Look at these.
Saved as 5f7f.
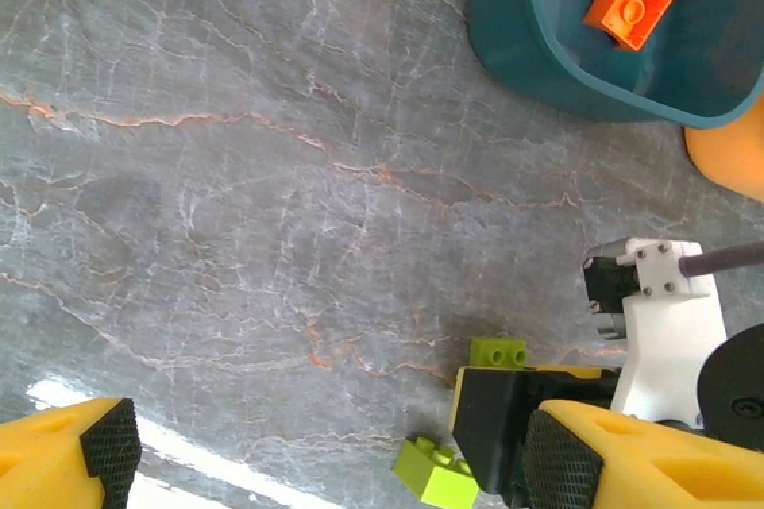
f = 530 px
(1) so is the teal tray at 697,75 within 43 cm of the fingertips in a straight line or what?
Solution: yep
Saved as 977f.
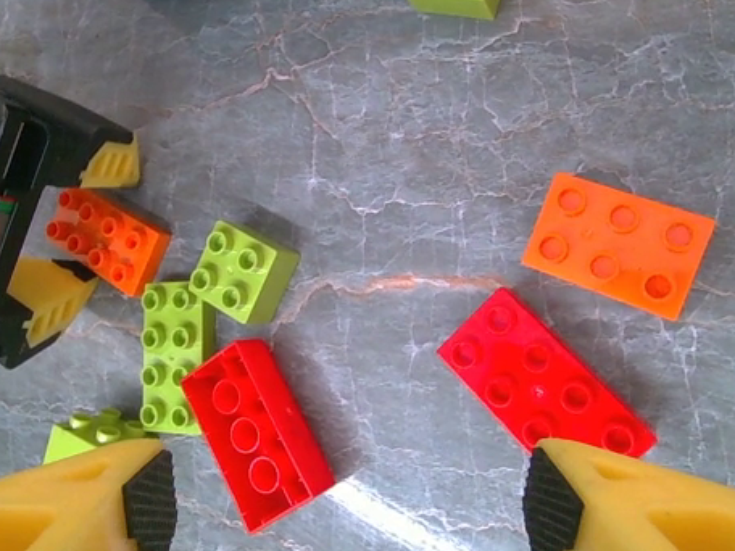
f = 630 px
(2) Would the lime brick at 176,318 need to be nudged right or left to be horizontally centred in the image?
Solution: right
